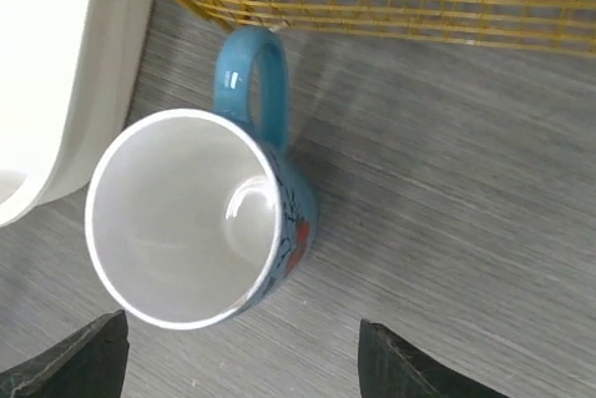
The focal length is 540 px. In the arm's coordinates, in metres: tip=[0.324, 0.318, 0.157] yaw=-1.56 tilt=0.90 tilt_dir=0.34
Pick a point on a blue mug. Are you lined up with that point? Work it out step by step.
Blue mug: pixel (181, 218)
Where the gripper would land if lowered straight down: (351, 290)
Offset right in the picture ≈ -0.066 m
Offset up in the picture ≈ 0.036 m
Picture right, in the arm's axes = (cos(yaw), sin(yaw)) = (cos(-1.56), sin(-1.56)) = (0.011, -1.000)
Picture up, in the arm's axes = (-sin(yaw), cos(yaw)) = (1.000, 0.011)
Move = offset right × picture right + offset up × picture up = -0.066 × (0.011, -1.000) + 0.036 × (1.000, 0.011) = (0.035, 0.066) m
New position = tip + move = (0.324, 0.318) + (0.035, 0.066) = (0.359, 0.384) m
Length of the move = √(0.035² + 0.066²) = 0.075 m
Lined up (within 0.02 m)? 0.075 ≥ 0.02, so no
